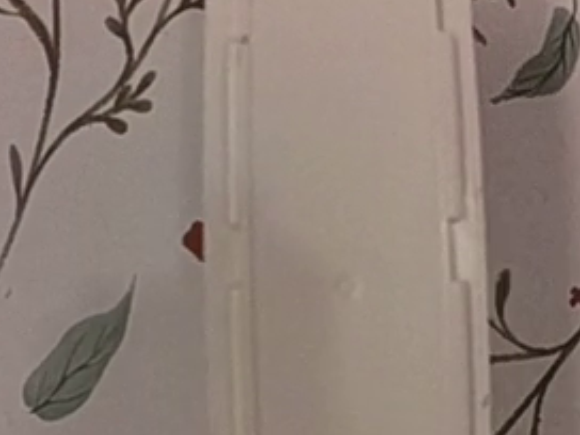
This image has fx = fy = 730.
what is distance of pixel x=171, y=305 to the camera
Measure in inches. A rough figure will do.
Answer:
5
Which of the two, the remote control at x=346, y=184 or pixel x=521, y=86, is further from the camera?
Answer:
pixel x=521, y=86
Is pixel x=421, y=310 nearer the camera than pixel x=165, y=15 is? Write 1 for yes and 0 for no.
Answer:
1
Quick one: depth of pixel x=502, y=361? Measure in inches. A rough figure will do.
Answer:
5
Find which of pixel x=293, y=37 and pixel x=538, y=378 lies farther from the camera.
Answer:
pixel x=538, y=378
Next, the distance between the remote control at x=346, y=184 and pixel x=502, y=361. Measure in inches. A rough figure will do.
Answer:
3
